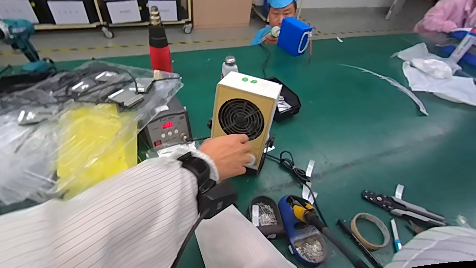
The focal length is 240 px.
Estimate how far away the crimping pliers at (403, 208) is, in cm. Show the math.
Opposite edges: (361, 193), (446, 225)
Physical span across the view: about 24.4 cm
Apparent span = sqrt((446 - 361)^2 + (225 - 193)^2) = 91 px
Distance = focal length * physical span / apparent span = 240 * 24.4 / 91 = 64.4 cm
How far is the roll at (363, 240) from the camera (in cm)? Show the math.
Opposite edges: (355, 215), (386, 246)
Physical span across the view: about 10.7 cm
Apparent span = sqrt((386 - 355)^2 + (246 - 215)^2) = 44 px
Distance = focal length * physical span / apparent span = 240 * 10.7 / 44 = 58.4 cm
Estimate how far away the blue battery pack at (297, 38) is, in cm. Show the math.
Opposite edges: (300, 20), (290, 54)
Physical span across the view: about 18.1 cm
Apparent span = sqrt((300 - 290)^2 + (54 - 20)^2) = 35 px
Distance = focal length * physical span / apparent span = 240 * 18.1 / 35 = 124.1 cm
